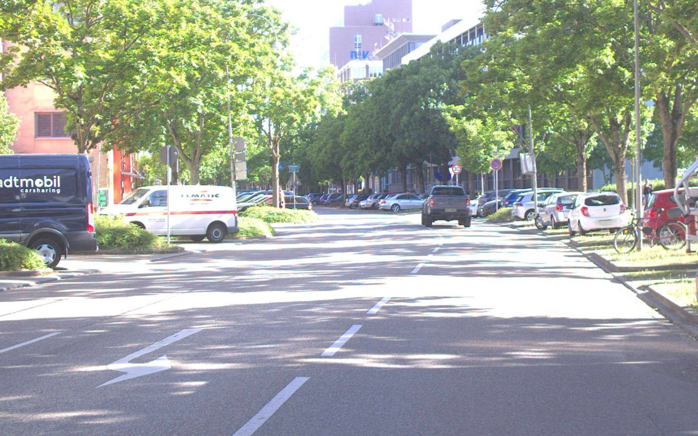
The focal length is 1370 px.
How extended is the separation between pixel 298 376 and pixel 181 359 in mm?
1957

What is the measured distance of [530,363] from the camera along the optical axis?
1249 cm

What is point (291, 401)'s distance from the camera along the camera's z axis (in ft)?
32.5

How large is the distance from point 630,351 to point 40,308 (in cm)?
975

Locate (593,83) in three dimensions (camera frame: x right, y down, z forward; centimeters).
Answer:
(768, -419, 4297)

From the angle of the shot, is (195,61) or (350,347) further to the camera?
(195,61)

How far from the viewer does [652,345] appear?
13.9 meters

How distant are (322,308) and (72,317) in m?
3.33

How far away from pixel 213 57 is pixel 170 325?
20153 millimetres

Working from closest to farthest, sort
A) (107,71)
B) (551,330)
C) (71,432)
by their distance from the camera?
1. (71,432)
2. (551,330)
3. (107,71)

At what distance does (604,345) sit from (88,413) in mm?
6126

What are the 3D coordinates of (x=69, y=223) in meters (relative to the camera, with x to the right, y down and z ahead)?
(-5.94, 0.11, 29.22)

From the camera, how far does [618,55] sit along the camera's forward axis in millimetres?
36418

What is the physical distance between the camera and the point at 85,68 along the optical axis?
34969 millimetres

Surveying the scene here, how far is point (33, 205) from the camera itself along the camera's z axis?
28954mm

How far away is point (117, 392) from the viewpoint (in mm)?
10749

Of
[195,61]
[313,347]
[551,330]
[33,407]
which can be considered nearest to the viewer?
[33,407]

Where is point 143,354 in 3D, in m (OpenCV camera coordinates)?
(-2.03, 1.34, 13.54)

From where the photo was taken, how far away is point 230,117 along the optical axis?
52.7 m

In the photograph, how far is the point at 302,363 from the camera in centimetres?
1236

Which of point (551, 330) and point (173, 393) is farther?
point (551, 330)

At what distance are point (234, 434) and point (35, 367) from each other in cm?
470

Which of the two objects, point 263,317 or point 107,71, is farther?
point 107,71
